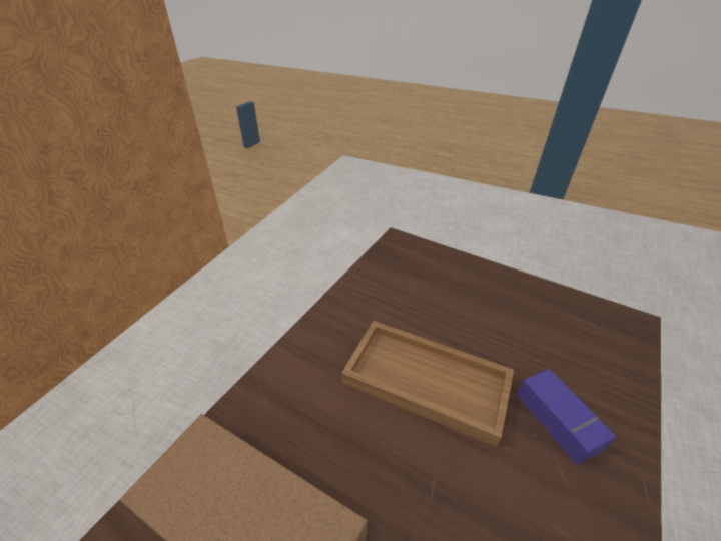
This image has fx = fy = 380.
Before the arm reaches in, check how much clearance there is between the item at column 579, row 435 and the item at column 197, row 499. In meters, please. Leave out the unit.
0.140
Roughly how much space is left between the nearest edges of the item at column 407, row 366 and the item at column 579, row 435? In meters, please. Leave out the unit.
0.007
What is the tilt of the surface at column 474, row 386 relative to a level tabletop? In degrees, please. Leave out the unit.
0
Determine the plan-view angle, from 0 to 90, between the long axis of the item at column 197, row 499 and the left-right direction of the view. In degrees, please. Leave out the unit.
29
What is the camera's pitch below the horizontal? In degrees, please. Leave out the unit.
40
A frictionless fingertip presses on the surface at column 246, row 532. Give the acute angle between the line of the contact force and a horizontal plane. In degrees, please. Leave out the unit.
90
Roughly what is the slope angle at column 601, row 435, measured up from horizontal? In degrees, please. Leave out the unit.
1
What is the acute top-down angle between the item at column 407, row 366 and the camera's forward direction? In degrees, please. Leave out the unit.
65
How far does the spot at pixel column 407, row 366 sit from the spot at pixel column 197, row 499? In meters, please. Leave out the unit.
0.161
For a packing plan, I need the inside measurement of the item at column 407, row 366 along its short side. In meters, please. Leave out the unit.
0.048
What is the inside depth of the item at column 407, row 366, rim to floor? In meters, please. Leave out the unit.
0.008
